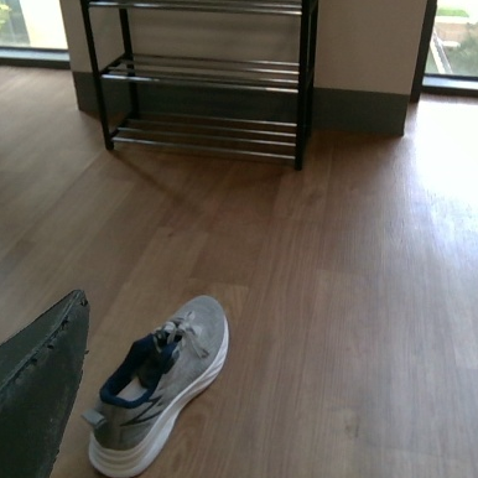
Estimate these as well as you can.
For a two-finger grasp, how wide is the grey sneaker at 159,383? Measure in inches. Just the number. 3.7
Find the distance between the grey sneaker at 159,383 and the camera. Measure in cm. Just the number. 60.1
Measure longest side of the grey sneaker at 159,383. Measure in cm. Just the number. 25.5
